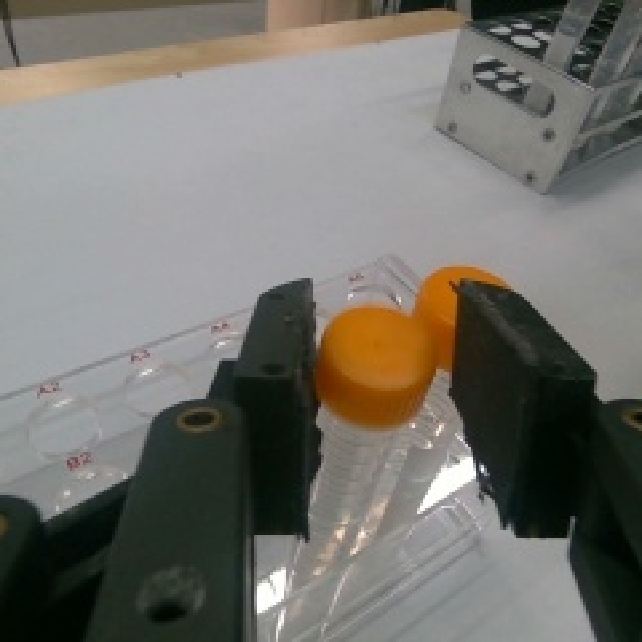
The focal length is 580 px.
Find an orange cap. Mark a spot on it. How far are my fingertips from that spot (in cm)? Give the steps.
Where the fingertips would meet: at (377, 331), depth ≈ 11.2 cm
Orange cap: at (375, 367), depth ≈ 8.9 cm
Forward = object depth - fingertip depth = 8.9 - 11.2 = -2.3 cm
Right of the fingertips ≈ -0.2 cm
Down from the fingertips ≈ 0.5 cm
Total distance = √(forward² + right² + down²) = √((-2.3)² + (-0.2)² + 0.5²) = 2.4 cm
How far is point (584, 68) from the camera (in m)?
0.351
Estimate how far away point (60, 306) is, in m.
0.264
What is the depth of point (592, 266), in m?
0.332
